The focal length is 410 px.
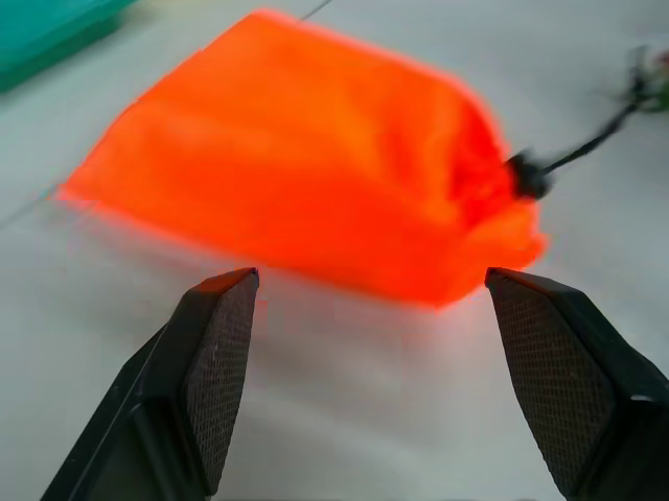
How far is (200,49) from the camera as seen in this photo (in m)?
0.24

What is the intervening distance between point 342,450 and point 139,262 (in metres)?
0.10

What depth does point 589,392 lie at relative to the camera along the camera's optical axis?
0.06 meters

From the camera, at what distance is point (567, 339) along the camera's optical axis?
0.224 feet

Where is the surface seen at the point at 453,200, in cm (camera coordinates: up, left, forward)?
(2.1, -5.1, 17.5)

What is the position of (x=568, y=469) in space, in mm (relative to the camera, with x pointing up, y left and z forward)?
(-37, -40, 69)

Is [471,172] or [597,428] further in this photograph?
[471,172]

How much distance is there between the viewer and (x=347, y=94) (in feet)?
0.67

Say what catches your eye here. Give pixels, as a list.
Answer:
- pouch (315, 188)

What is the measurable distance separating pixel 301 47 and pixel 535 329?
0.643 feet

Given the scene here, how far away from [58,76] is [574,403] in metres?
0.27

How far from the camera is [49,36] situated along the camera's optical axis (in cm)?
20.7

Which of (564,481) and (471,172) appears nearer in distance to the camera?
(564,481)

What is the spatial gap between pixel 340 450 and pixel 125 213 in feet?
0.41

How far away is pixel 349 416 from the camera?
0.12 meters

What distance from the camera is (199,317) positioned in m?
0.07

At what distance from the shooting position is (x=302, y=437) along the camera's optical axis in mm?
114

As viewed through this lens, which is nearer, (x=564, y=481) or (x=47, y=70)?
(x=564, y=481)
